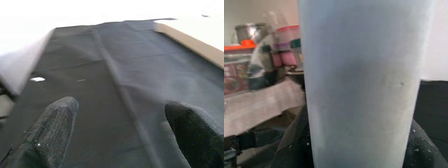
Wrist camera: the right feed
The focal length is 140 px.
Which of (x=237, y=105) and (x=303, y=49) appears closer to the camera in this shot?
(x=303, y=49)

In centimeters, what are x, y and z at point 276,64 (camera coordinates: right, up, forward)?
(-34.7, 10.8, 83.4)

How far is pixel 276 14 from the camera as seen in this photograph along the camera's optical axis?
0.897 m

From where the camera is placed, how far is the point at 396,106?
57mm

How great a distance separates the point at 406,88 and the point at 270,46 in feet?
2.840

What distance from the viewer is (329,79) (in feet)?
0.183

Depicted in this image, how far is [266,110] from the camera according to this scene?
775mm

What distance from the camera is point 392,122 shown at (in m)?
0.058

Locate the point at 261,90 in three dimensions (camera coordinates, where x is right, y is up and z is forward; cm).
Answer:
(-39.7, -4.4, 75.2)

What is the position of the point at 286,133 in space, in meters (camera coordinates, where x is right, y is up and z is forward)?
(-0.023, -0.024, 0.066)

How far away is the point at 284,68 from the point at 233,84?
279 mm

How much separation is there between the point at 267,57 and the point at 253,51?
7.1cm

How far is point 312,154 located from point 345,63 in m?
0.042

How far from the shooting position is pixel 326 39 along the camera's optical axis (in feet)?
0.171

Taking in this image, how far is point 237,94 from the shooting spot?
68.0 centimetres

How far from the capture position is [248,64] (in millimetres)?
714

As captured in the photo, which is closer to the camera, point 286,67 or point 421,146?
point 421,146

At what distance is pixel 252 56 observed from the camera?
71.6 cm

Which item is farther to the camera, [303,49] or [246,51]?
[246,51]

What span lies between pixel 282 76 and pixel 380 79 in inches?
34.75
